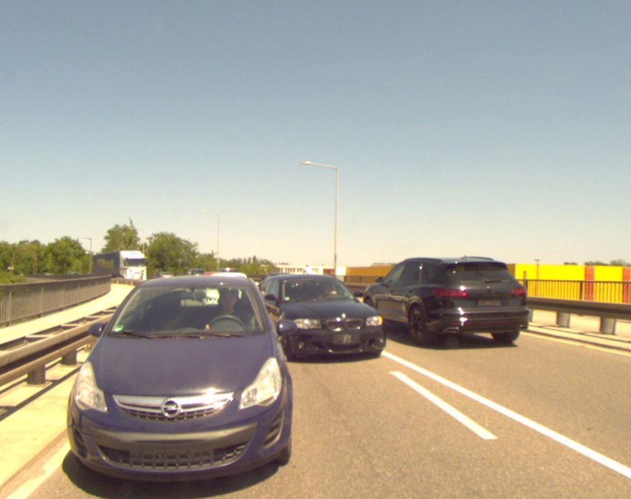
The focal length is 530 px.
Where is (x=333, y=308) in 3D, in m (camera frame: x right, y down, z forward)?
(0.27, 1.02, 9.07)

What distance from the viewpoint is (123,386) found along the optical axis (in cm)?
354

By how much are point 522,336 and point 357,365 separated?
2.69 m

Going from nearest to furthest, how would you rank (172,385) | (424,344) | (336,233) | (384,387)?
(172,385), (384,387), (424,344), (336,233)

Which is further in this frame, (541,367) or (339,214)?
(339,214)

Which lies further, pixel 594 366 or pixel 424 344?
pixel 424 344

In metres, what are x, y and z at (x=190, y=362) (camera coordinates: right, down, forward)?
(-1.00, 0.89, 4.05)

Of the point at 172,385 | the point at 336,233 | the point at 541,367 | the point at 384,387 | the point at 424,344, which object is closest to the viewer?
the point at 172,385

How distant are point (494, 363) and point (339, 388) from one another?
3.19m

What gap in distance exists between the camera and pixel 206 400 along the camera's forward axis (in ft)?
11.4

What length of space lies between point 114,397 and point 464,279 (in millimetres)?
7056

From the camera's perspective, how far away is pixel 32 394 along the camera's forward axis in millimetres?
5908

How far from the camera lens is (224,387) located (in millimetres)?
3638

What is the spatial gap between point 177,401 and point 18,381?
2574 millimetres

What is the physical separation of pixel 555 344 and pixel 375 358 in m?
4.62

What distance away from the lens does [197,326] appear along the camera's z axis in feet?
20.6

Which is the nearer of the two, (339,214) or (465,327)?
(465,327)

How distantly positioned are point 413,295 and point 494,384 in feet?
9.94

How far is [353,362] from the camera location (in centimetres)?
908

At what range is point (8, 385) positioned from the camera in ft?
15.4

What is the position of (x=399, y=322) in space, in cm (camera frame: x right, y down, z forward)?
(169, 152, 1113)

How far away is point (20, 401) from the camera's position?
5.83 meters

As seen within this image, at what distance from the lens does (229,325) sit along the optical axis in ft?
17.8
